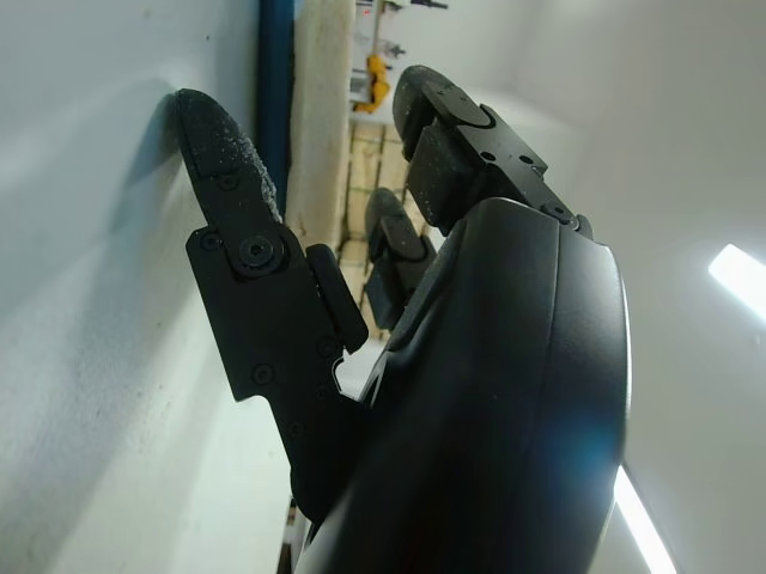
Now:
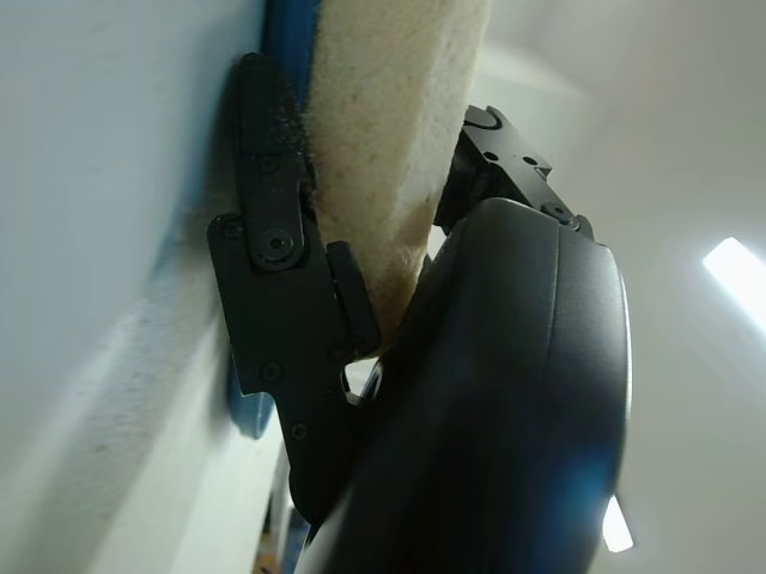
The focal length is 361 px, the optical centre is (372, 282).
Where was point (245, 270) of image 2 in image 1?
moved
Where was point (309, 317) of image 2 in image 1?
moved
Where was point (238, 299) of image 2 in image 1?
moved
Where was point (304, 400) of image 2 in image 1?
on the gripper
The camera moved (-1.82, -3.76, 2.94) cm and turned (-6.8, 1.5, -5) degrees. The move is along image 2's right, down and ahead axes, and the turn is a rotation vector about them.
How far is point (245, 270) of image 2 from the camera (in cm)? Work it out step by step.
Match in image 1: it moved, so can't triangulate
Estimated depth ≈ 7.7 cm
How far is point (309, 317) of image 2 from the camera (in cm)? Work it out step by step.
Match in image 1: it moved, so can't triangulate
Estimated depth ≈ 7.8 cm
